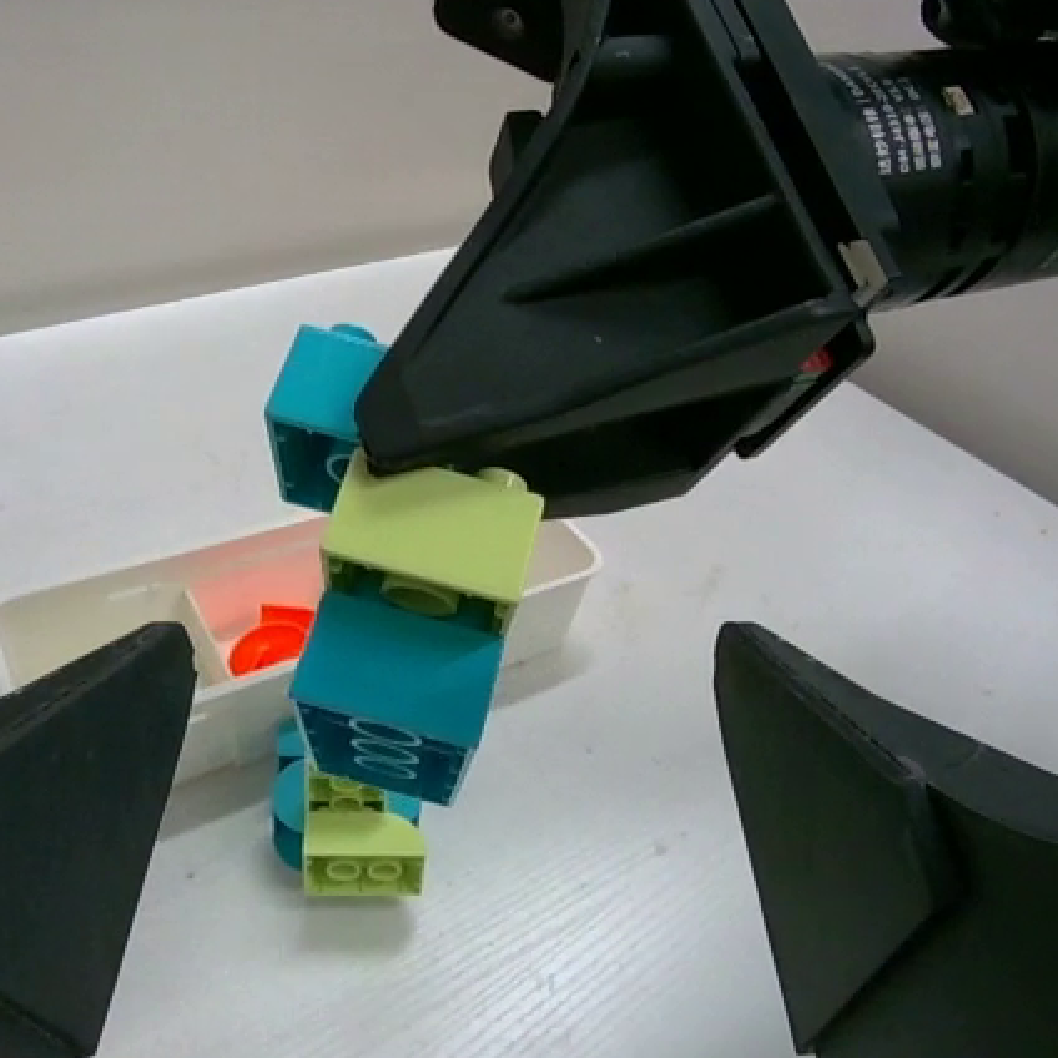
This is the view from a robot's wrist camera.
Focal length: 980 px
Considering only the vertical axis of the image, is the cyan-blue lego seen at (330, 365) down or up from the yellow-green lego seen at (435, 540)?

Up

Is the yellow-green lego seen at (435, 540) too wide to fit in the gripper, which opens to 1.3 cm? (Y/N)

Y

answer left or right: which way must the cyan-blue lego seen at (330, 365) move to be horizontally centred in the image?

Right

